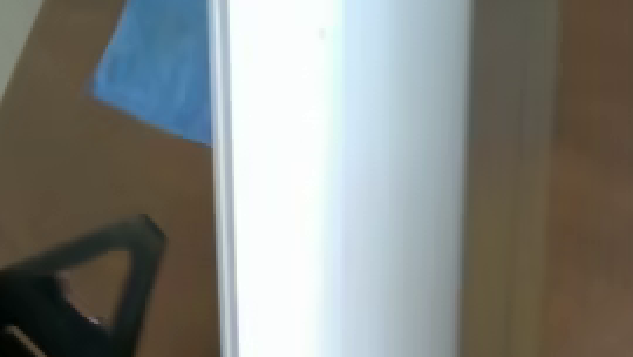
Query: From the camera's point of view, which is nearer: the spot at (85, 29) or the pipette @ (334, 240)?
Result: the pipette @ (334, 240)
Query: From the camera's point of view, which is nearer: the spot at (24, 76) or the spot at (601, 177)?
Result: the spot at (601, 177)
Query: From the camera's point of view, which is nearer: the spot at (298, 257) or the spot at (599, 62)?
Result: the spot at (298, 257)
